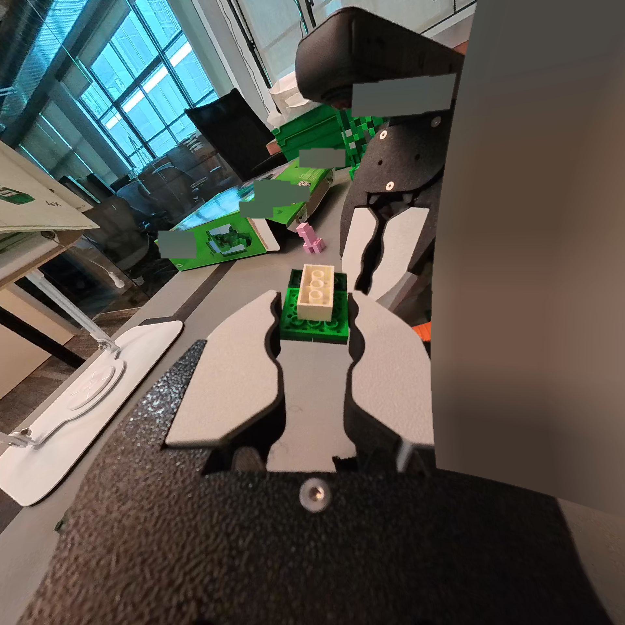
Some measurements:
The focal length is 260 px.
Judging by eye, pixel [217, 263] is 0.51 metres from the camera.
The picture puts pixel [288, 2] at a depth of 3.06 metres.
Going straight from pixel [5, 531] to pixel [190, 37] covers 4.88 metres.
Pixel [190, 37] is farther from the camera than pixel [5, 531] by 3.03 metres.
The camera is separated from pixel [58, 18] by 3.17 metres.
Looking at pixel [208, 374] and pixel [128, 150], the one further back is pixel [128, 150].
